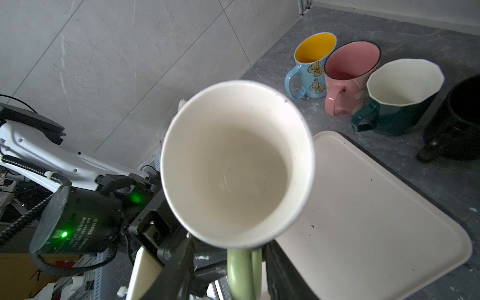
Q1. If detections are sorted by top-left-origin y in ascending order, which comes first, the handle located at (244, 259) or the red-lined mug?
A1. the red-lined mug

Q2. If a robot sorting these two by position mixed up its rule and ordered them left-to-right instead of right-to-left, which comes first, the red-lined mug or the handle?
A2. the handle

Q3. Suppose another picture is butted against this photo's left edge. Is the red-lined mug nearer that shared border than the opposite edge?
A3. no

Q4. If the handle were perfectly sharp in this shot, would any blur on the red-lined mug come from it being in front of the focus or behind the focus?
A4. behind the focus

